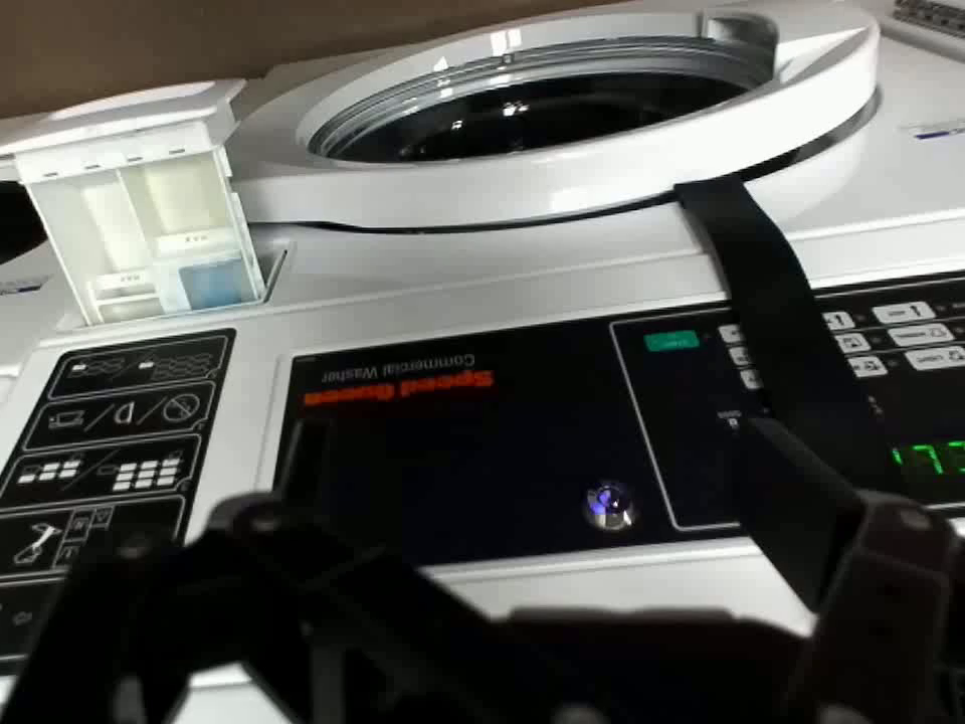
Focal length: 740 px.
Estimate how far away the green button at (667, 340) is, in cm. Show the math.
Real span ≈ 2.4 cm
Edge pixels: (644, 343), (699, 338)
Span in the image = √((699 − 644)² + (343 − 338)²) = 55 px
Distance = focal length × real span ÷ span in the image = 740 × 2.4 ÷ 55 = 32.3 cm
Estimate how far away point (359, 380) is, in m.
0.365
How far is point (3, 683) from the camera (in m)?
0.264
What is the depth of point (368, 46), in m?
1.088
